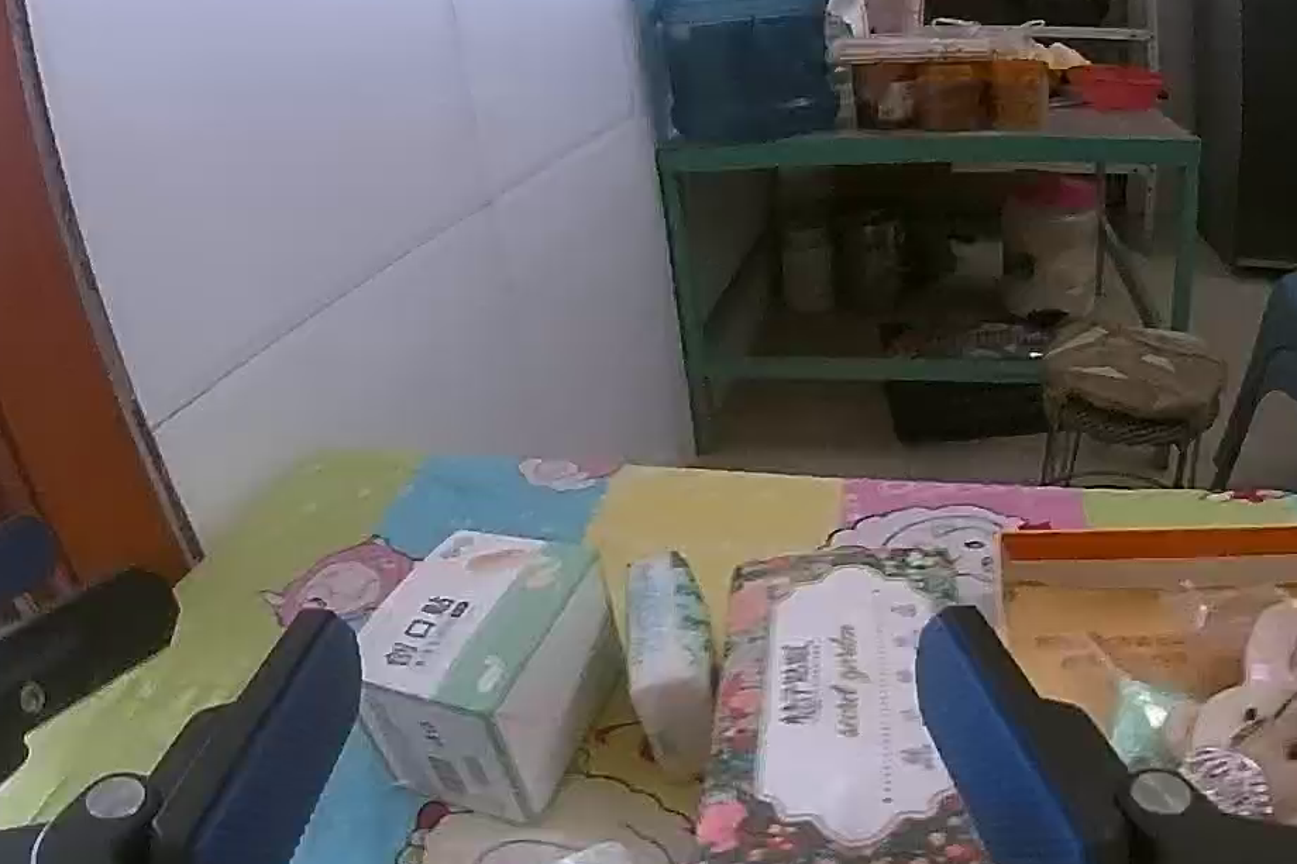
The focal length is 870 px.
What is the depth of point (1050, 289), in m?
1.69
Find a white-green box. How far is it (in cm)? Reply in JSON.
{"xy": [485, 670], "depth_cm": 27.2}
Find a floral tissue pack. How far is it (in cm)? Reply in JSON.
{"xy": [831, 754], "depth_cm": 22.8}
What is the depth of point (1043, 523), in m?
0.39
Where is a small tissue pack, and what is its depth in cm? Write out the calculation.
Pixel: (668, 657)
Opposite edges: (626, 671), (713, 661)
Size in the image = √((713 − 626)² + (671 − 661)²) = 88 px
True size ≈ 3.0 cm
Depth = focal length × true size / size in the image = 870 × 3.0 / 88 = 29.7 cm
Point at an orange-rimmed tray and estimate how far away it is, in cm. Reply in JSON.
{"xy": [1276, 544], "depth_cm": 30.3}
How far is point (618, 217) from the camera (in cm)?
115.4
